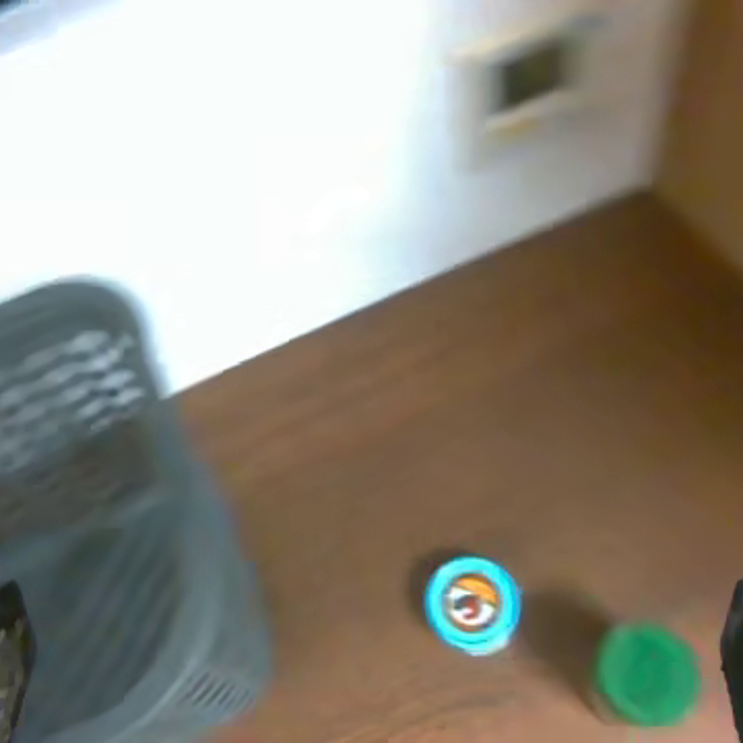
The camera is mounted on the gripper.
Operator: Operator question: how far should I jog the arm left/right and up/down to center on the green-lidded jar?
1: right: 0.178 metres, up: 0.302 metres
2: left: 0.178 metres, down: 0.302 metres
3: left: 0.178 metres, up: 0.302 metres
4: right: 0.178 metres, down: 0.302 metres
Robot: 4
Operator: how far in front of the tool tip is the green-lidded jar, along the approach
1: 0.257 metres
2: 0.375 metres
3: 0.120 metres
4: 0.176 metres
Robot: 1
